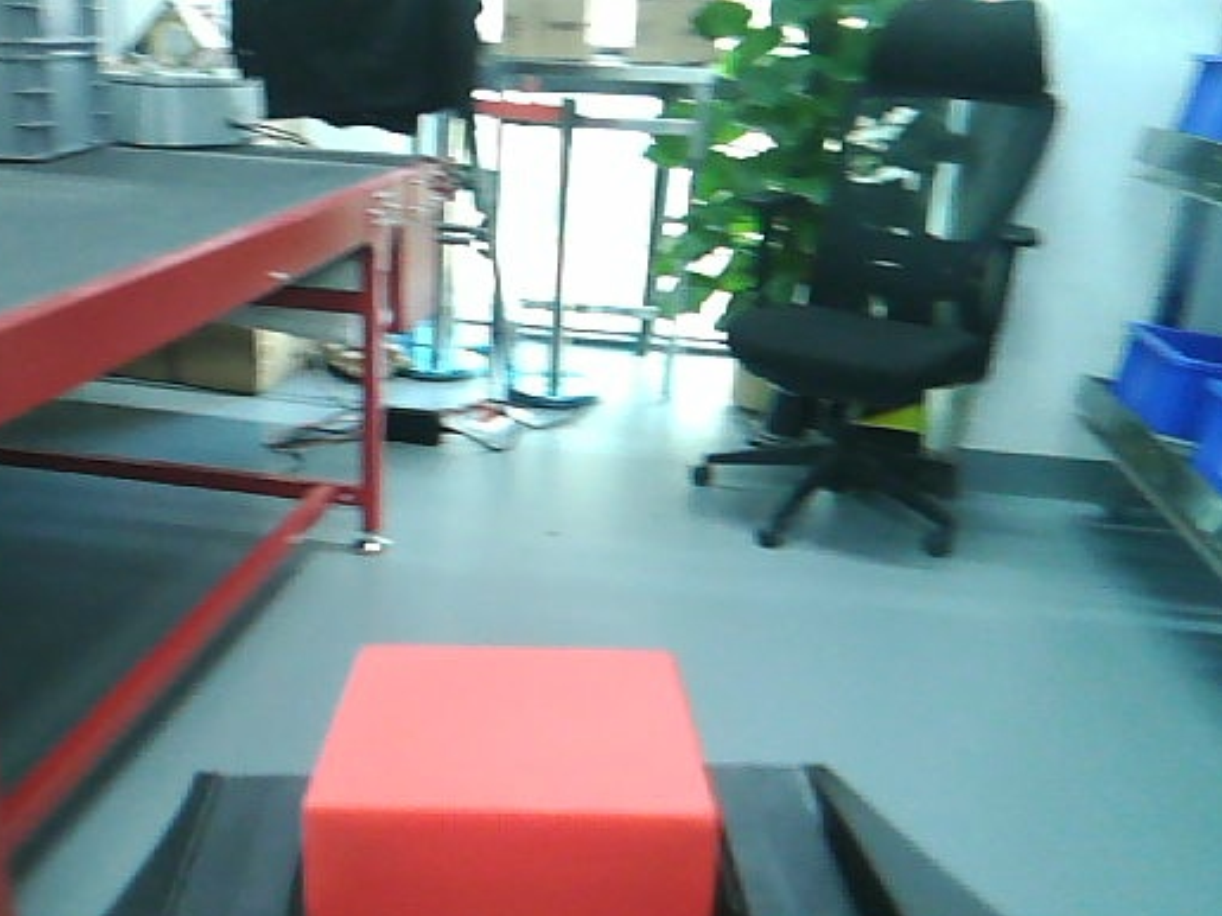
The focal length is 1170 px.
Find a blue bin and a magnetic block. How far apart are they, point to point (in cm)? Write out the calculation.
Blue bin: pixel (1168, 366), depth ≈ 241.0 cm
Magnetic block: pixel (508, 869), depth ≈ 8.9 cm
Difference in the image plane ≈ 141.8 cm
Depth difference = 241.0 - 8.9 = 232.1 cm
Distance = √(difference in the image plane² + depth difference²) = √(141.8² + 232.1²) = 272.0 cm
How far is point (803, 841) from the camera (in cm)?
9.5
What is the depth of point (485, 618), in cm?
230.1
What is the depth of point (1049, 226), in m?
2.68
